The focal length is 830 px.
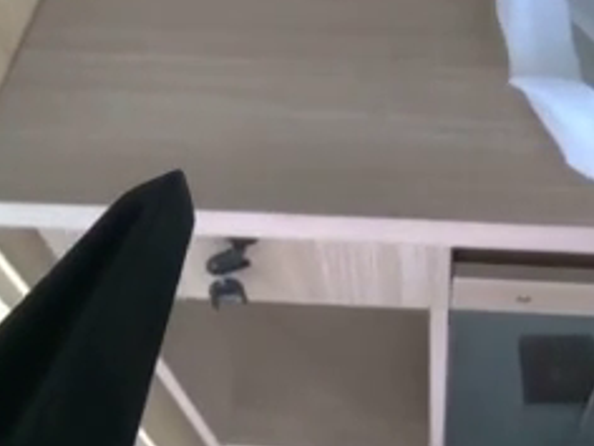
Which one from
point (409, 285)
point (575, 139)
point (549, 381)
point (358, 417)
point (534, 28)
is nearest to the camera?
point (575, 139)

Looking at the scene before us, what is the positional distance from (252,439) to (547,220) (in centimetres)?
66.8

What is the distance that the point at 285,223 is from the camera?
1.739ft

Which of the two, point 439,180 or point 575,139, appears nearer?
point 575,139

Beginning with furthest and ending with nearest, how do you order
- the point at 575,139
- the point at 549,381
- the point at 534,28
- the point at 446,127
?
1. the point at 549,381
2. the point at 446,127
3. the point at 534,28
4. the point at 575,139

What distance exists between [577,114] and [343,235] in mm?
165

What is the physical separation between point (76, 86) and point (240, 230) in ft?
0.536

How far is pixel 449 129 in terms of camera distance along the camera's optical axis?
1.801 feet

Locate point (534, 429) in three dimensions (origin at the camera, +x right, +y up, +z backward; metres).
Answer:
(0.329, -0.288, -1.122)

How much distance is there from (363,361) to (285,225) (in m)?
0.613

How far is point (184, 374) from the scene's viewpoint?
3.008 ft

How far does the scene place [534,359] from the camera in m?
1.178

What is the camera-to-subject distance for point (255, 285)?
24.66 inches

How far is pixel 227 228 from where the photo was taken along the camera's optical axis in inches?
21.36

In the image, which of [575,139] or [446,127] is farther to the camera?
[446,127]

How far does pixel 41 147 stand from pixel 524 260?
13.26 inches

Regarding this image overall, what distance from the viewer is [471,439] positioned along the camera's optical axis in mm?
1130

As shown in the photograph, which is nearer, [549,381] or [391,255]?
[391,255]

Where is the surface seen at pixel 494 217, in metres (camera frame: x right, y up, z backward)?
(0.122, 0.002, -0.504)

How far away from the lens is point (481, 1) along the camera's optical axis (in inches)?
24.24

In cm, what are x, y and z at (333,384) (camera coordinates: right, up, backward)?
(5.0, -21.2, -109.7)

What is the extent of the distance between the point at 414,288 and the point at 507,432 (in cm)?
60.7

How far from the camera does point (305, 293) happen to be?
63.6 centimetres
